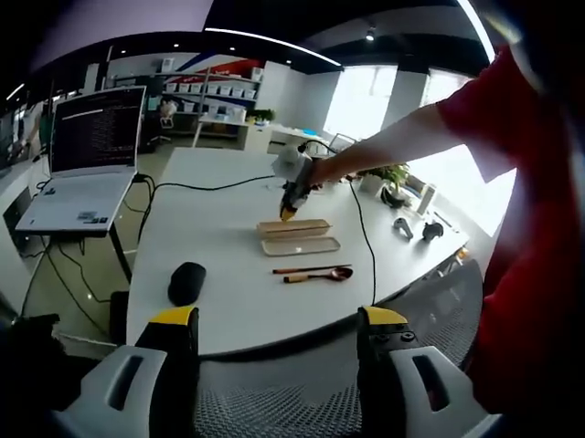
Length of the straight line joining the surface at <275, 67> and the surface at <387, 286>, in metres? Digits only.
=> 6.09
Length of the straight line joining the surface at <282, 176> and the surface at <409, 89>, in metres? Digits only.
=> 3.23
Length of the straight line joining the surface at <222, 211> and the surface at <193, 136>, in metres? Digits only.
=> 5.24
